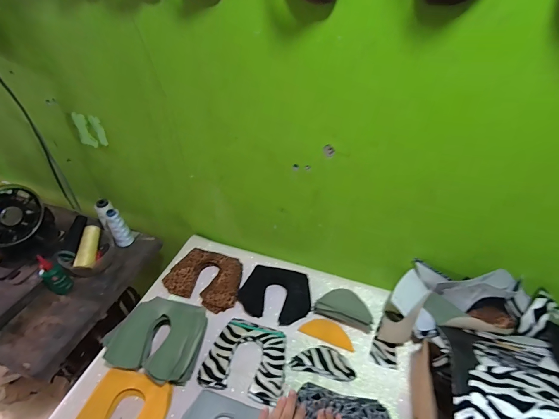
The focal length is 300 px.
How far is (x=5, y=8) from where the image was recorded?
0.576 metres

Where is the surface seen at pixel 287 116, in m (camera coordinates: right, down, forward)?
(0.014, -0.164, 0.534)

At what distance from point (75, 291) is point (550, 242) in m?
0.988

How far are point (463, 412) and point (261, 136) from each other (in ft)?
1.737

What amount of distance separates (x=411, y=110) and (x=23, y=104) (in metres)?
0.844

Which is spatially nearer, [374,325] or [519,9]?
[519,9]

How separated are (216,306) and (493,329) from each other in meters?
0.531

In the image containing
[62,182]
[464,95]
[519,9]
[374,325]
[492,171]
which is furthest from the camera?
[62,182]

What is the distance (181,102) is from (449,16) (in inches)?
17.84

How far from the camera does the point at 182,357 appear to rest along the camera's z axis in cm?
55.5

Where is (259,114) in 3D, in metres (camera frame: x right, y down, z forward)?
(-0.037, -0.174, 0.555)

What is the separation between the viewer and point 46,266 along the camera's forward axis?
0.674 meters

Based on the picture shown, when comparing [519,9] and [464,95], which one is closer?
[519,9]

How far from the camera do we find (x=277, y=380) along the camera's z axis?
55.0 centimetres

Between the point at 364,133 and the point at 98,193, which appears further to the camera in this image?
the point at 98,193

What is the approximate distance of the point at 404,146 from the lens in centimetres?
51.9

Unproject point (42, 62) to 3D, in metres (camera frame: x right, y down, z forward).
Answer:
(-0.513, -0.319, 0.659)

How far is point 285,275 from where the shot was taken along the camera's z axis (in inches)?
28.22

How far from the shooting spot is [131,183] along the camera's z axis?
0.842 metres

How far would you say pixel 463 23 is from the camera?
36.6 cm

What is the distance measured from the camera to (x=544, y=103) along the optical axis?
0.398 m

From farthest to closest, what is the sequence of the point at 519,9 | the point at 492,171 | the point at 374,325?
the point at 374,325 > the point at 492,171 > the point at 519,9

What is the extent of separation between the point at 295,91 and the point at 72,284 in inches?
27.24
